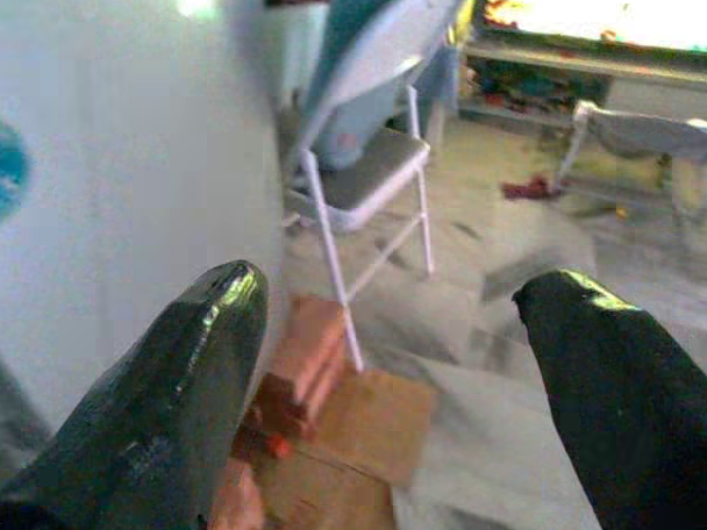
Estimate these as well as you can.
Question: Could you estimate how far the grey-blue seat at <375, 158> is from the camera?
A. 39in B. 25in
Answer: A

Question: distance from camera to the surface at <406, 402>?
A. 59in B. 39in C. 26in
Answer: B

Question: how much further is the surface at <236, 33> than the surface at <197, 321> from the cam
A. 143in B. 71in C. 18in D. 36in
Answer: C

Question: From the camera, how far is the surface at <59, 94>?
A. 13in B. 28in C. 3in D. 6in
Answer: A

Question: depth check: the surface at <172, 336> beyond the surface at <285, 386>?
A. No B. Yes
Answer: A

